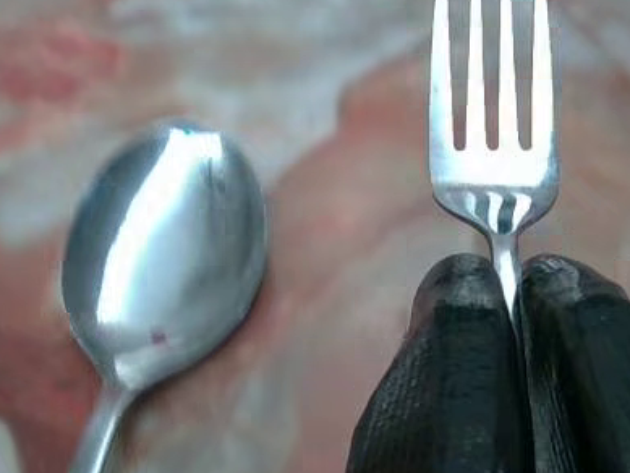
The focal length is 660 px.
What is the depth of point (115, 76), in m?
0.19
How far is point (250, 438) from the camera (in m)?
0.12
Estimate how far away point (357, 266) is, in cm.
14.9
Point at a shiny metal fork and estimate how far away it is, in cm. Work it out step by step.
Pixel: (501, 190)
Endpoints: (429, 147), (556, 147)
Size in the image = 556 - 429 = 127 px
True size: about 2.6 cm
Distance = focal length * true size / size in the image = 660 * 2.6 / 127 = 13.5 cm
